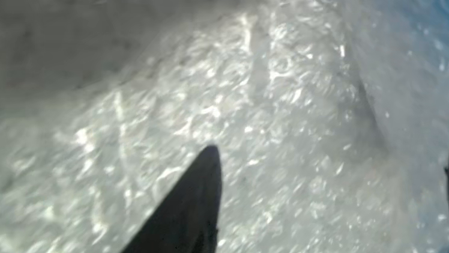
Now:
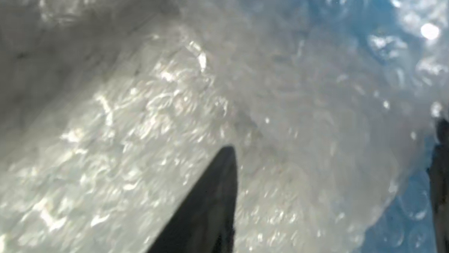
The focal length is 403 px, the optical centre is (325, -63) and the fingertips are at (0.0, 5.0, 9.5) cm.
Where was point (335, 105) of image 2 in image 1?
out of view
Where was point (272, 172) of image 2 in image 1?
[376, 164]
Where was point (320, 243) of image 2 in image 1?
[417, 234]
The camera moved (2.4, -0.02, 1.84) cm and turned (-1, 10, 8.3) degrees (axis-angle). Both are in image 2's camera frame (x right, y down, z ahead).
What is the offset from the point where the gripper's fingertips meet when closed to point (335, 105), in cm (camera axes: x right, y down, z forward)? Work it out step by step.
In image 1: out of view, so can't triangulate
Estimated depth ≈ 10.0 cm
Right of the camera ≈ 0.3 cm
Down from the camera ≈ 3.9 cm
From the fingertips = (right, down, depth) − fingertips = (0.3, 3.9, 10.0) − (0.0, 5.0, 9.5) = (0.3, -1.1, 0.5) cm
Between the fingers? maybe
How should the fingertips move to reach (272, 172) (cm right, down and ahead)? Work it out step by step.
In image 1: (376, 164)
Lens distortion: small
Corrected for the turn = (376, 164) rotated by (1, -10, -8.3) degrees = (336, 147)
Disparity in x = 336 − 272 = 64 px
Pixels from centre = 336 − 325 = 11 px
Depth = (focal length × move right − pixels from centre × move ahead) / disparity = (403 × 2.4 − 11 × 1.84) / 64 = (967.2 − 20.24) / 64 = 946.96 / 64 = 14.8 cm
Right of the camera ≈ -2.0 cm
Down from the camera ≈ 8.1 cm
From the fingertips = (right, down, depth) − fingertips = (-2.0, 8.1, 14.8) − (0.0, 5.0, 9.5) = (-2.0, 3.1, 5.3) cm
Between the fingers? no
